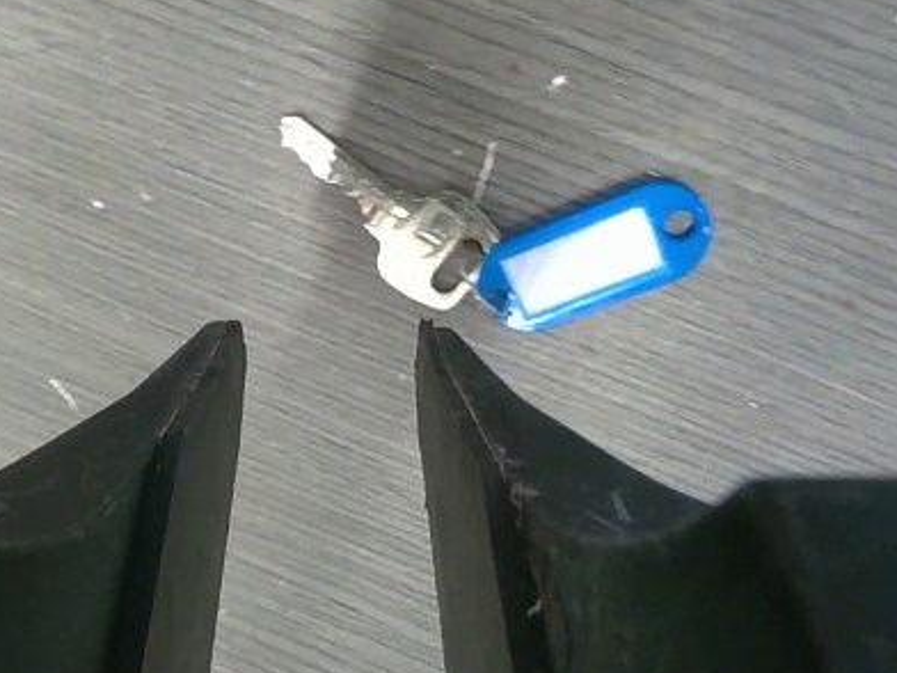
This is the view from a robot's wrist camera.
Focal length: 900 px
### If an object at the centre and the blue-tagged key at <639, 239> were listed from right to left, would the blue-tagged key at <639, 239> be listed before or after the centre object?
before

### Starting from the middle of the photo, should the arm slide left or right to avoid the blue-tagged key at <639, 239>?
left

